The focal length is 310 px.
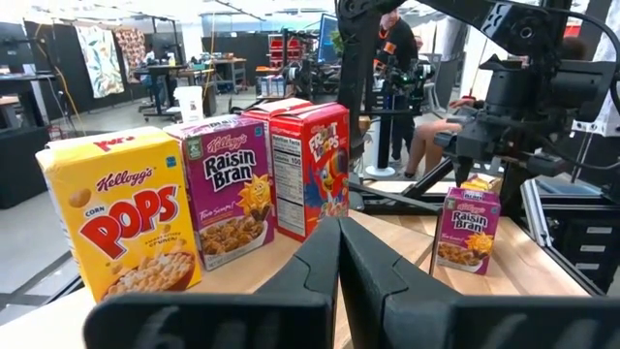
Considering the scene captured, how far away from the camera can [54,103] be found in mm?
3919

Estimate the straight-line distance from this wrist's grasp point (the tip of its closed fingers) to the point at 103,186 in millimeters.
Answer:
158

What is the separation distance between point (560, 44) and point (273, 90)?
1837mm

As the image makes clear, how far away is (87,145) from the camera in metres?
0.188

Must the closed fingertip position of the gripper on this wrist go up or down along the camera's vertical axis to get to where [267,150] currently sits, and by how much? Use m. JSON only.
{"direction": "up", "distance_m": 0.043}

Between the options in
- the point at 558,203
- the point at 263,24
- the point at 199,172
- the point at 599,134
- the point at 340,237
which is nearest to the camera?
the point at 340,237

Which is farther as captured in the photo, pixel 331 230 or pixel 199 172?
pixel 199 172

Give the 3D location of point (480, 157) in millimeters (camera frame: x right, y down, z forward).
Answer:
(242, -28, 451)

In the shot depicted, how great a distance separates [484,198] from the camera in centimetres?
45.4

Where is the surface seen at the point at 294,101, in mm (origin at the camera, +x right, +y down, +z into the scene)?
(-19, -82, 340)

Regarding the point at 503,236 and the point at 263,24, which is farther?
the point at 263,24

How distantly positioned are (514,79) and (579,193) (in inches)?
17.98

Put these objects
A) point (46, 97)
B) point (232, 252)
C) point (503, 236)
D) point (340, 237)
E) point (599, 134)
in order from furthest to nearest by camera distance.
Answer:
1. point (46, 97)
2. point (599, 134)
3. point (503, 236)
4. point (232, 252)
5. point (340, 237)

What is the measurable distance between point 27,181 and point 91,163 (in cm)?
362.4

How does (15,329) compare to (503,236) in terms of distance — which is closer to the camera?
(15,329)

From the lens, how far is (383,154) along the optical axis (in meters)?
3.041

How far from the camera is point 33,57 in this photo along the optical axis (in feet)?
12.611

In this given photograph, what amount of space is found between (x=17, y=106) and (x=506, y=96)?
4.634 metres

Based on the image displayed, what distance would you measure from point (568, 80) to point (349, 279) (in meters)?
0.478

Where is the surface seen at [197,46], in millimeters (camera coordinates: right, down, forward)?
(-1823, -2079, 4947)

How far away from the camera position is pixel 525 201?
0.595m

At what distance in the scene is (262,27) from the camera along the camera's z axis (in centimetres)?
509.0

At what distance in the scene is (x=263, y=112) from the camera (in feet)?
0.984

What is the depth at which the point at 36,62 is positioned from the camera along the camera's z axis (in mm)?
3883

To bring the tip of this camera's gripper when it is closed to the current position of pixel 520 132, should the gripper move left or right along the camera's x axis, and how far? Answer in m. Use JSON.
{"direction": "right", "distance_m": 0.277}

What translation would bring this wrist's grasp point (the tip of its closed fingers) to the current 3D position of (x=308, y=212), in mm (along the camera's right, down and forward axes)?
(-14, 14, 186)
